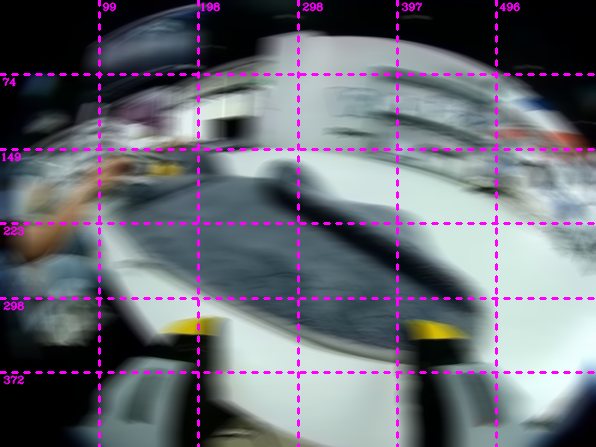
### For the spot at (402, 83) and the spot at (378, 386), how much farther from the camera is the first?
~1.734 meters

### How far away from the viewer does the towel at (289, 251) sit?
~0.211 meters

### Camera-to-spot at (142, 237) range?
~0.202 meters

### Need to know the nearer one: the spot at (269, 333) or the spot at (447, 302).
The spot at (269, 333)

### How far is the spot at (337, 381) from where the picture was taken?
~0.097 meters

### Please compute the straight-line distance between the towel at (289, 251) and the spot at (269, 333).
~0.099 meters

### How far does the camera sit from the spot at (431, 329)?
~0.085 meters

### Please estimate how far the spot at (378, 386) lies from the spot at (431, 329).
~0.050 meters

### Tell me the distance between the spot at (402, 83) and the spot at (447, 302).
~2.872 meters

